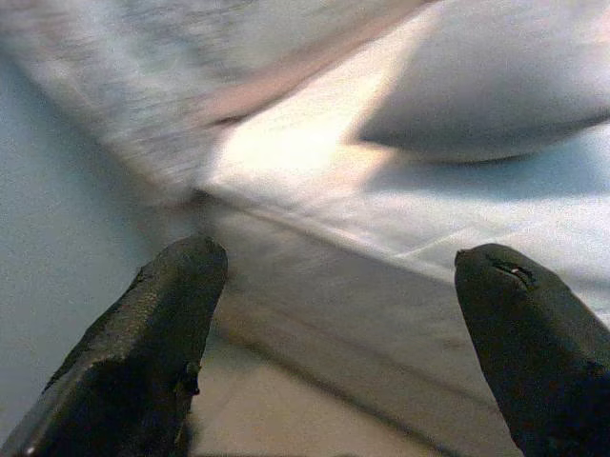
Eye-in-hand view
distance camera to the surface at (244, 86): 813 millimetres
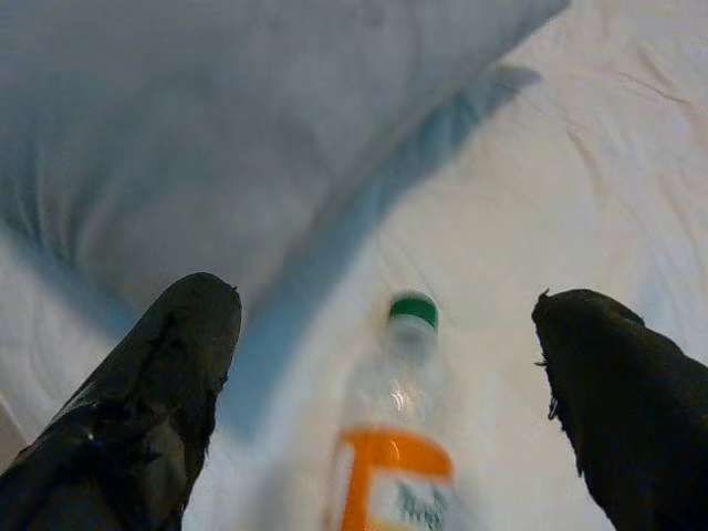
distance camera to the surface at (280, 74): 169 millimetres
